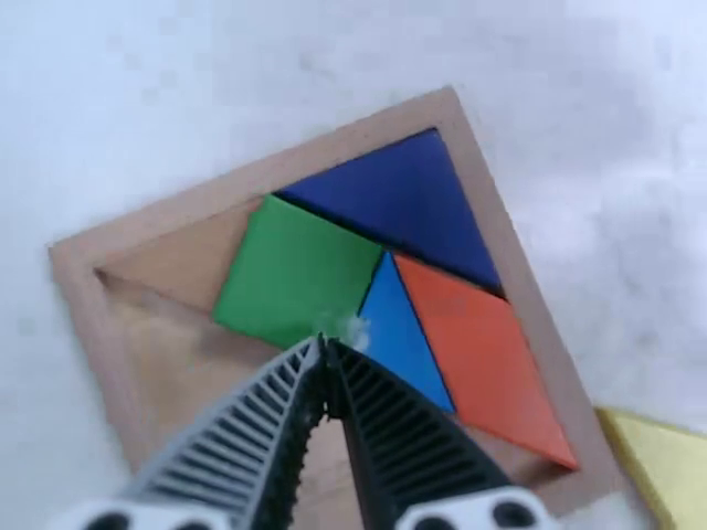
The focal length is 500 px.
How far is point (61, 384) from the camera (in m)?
0.140
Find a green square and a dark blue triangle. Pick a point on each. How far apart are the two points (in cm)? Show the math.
Green square: at (293, 266), depth ≈ 13.8 cm
Dark blue triangle: at (398, 203), depth ≈ 14.0 cm
Gap in the image plane ≈ 3.4 cm
Depth gap = 14.0 - 13.8 = 0.2 cm
Straight-line distance = √(gap in the image plane² + depth gap²) = √(3.4² + 0.2²) = 3.4 cm
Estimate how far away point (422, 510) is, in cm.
7.5
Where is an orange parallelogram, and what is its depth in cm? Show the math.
Location: (486, 353)
Edges: (443, 378), (526, 343)
Span in pixels = √((526 - 443)² + (378 - 343)²) = 90 px
True span ≈ 2.5 cm
Depth = focal length × true span / span in pixels = 500 × 2.5 / 90 = 13.9 cm
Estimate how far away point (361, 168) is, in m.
0.141
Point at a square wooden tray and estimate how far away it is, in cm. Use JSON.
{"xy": [77, 271], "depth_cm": 13.6}
